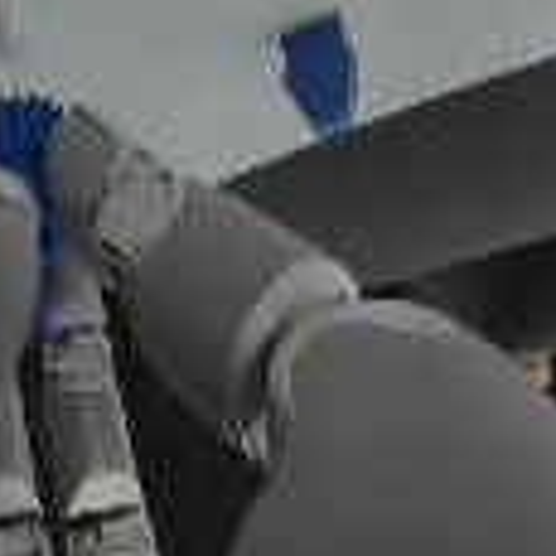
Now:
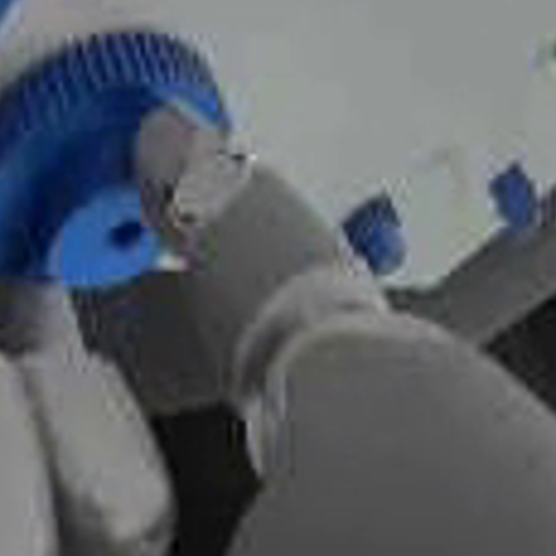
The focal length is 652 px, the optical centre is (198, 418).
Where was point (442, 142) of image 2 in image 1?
out of view
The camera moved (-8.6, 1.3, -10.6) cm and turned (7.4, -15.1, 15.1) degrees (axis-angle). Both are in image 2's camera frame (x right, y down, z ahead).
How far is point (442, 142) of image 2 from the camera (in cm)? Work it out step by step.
Match in image 1: out of view, so can't triangulate
Estimated depth ≈ 21.6 cm
